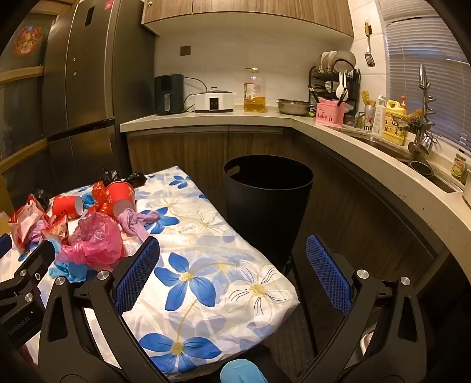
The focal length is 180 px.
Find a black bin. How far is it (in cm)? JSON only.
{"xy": [272, 205], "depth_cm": 35.2}
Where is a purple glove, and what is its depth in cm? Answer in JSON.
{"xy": [133, 221], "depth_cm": 30.8}
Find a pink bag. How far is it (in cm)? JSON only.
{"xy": [95, 242], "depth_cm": 20.0}
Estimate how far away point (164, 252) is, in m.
0.282
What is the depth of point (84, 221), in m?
0.217
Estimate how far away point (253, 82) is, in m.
1.086
